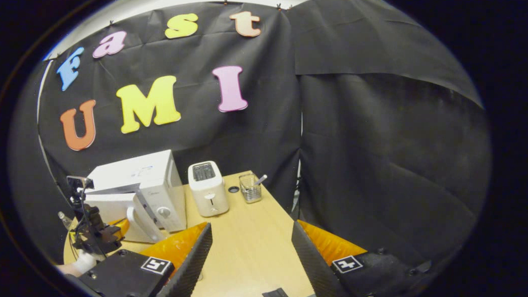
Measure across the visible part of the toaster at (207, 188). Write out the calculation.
Actual span ~ 12.8 cm
Edges: (192, 194), (224, 183)
Apparent span = sqrt((224 - 192)**2 + (194 - 183)**2) = 34 px
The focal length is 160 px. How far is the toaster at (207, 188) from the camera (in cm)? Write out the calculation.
Depth = focal length * actual span / apparent span = 160 * 12.8 / 34 = 60.2 cm
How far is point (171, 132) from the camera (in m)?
0.828
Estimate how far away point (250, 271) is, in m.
0.365
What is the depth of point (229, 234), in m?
0.522
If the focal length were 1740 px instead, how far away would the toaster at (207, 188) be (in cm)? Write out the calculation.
Depth = focal length * actual span / apparent span = 1740 * 12.8 / 34 = 655.1 cm
